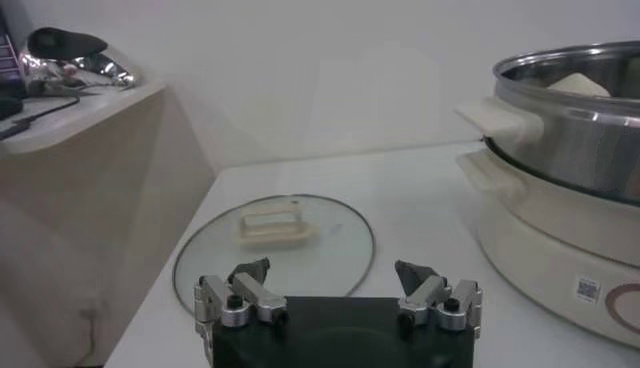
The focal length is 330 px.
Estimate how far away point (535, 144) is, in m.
0.277
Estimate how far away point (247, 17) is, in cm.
59.3
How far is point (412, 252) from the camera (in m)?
0.435
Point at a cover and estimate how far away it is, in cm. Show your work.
Location: (274, 250)
Edges: (174, 263), (373, 237)
Span in pixels = sqrt((373 - 174)^2 + (263 - 237)^2) = 201 px
Physical span ≈ 28.4 cm
Distance = focal length * physical span / span in pixels = 330 * 28.4 / 201 = 46.6 cm
